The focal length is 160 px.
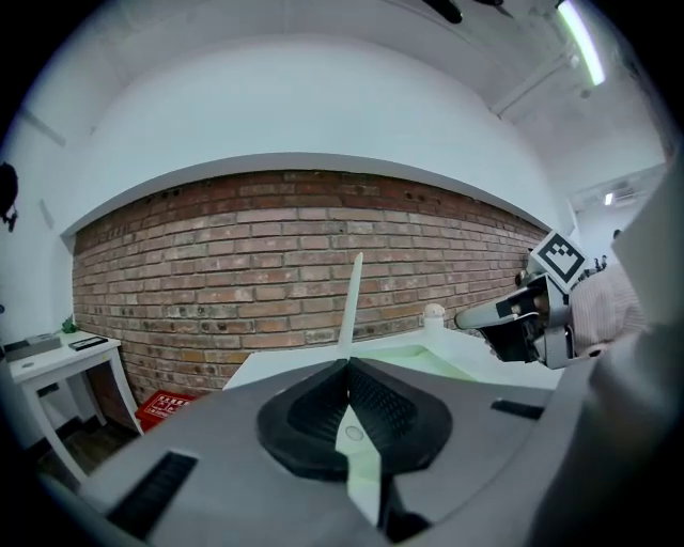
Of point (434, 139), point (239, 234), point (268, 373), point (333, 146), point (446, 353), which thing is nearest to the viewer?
point (268, 373)

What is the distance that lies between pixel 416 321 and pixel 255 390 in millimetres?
707

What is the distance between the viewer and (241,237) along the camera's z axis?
20.79 inches

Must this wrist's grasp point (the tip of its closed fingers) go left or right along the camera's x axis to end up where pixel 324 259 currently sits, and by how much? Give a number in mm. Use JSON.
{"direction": "left", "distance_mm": 86}

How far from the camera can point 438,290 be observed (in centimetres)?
69.3

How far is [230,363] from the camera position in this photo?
0.485 meters

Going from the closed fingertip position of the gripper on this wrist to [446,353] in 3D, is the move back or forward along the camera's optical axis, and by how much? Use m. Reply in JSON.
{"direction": "forward", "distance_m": 0.305}

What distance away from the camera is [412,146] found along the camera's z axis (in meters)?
0.552

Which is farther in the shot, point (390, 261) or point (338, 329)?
point (390, 261)

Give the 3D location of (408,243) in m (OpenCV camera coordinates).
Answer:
(0.278, -0.141, 0.672)

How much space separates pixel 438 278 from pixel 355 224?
0.459 m

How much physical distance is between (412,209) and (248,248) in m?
0.711

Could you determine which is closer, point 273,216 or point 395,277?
point 273,216

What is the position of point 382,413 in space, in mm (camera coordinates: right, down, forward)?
(20, 75, 70)

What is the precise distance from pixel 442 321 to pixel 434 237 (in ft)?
1.338

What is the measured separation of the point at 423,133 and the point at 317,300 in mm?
913

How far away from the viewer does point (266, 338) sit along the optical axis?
0.526 metres

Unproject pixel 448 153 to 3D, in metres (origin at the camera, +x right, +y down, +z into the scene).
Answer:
(0.509, -0.604, 0.603)

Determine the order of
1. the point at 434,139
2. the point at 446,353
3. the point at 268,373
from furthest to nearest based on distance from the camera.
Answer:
the point at 434,139
the point at 446,353
the point at 268,373

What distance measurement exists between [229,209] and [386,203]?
0.647 meters

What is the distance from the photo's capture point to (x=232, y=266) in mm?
515

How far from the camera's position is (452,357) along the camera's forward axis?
38.3cm

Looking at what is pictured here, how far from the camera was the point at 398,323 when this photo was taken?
637 millimetres

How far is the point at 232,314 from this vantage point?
0.504 metres

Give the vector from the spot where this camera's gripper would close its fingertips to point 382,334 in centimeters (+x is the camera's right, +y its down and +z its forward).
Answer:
(14.0, 18.9, 51.0)

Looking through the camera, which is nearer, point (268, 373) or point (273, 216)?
point (268, 373)

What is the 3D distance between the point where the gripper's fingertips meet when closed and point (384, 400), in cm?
4.4
